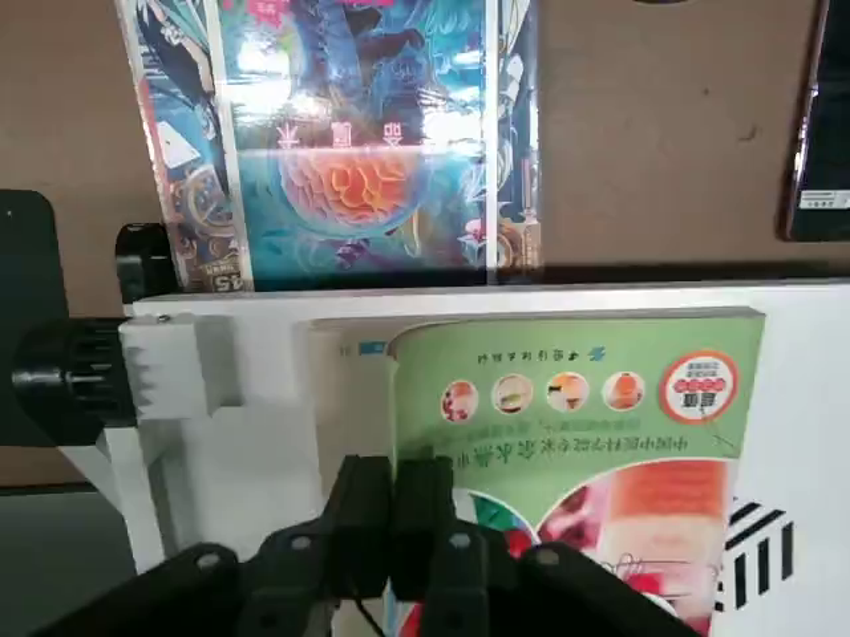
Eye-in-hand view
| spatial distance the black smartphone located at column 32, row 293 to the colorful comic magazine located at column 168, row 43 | 17 cm |
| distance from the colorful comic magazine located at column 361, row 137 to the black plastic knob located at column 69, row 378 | 17 cm |
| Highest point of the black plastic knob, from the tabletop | 14 cm |
